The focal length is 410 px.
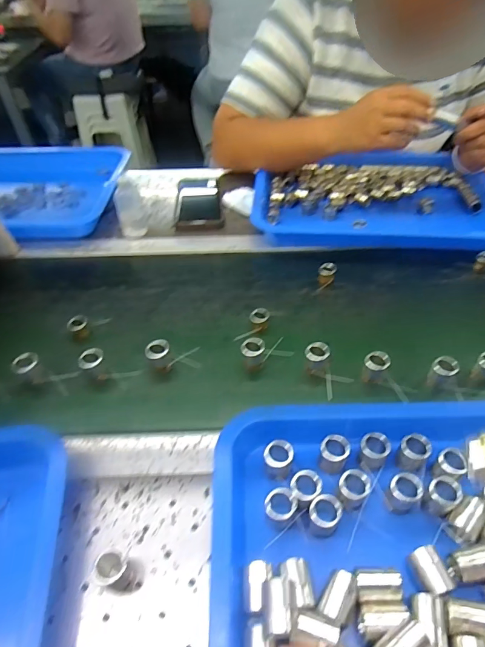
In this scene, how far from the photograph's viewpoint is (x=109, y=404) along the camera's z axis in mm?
405

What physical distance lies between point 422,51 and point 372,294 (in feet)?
1.473

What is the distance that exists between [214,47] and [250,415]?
188.2 cm

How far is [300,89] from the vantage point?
28.25 inches

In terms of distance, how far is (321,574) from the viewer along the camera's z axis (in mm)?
292

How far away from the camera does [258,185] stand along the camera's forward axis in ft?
2.191

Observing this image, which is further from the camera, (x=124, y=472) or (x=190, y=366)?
(x=190, y=366)

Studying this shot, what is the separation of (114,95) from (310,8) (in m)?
1.376

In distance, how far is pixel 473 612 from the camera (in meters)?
0.250

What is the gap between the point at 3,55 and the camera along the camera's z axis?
165.3 cm

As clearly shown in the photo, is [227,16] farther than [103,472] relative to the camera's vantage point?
Yes

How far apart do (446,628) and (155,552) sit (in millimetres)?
209

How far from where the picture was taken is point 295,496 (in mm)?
298

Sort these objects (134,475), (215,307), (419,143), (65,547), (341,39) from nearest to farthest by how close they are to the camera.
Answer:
(65,547) → (134,475) → (215,307) → (341,39) → (419,143)

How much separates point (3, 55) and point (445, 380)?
1.990 metres

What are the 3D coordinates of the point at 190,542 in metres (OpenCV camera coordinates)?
(-0.041, 0.173, 0.308)

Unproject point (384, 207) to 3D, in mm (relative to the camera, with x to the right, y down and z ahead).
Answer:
(232, -187, 670)

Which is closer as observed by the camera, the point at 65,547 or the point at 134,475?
the point at 65,547

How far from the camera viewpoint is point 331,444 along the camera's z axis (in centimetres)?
33.1

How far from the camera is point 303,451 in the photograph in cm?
34.4

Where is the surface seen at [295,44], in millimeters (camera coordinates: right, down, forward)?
(85, -439, 676)

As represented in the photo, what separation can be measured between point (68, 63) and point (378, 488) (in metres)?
2.002

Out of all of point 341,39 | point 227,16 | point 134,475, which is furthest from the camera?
point 227,16
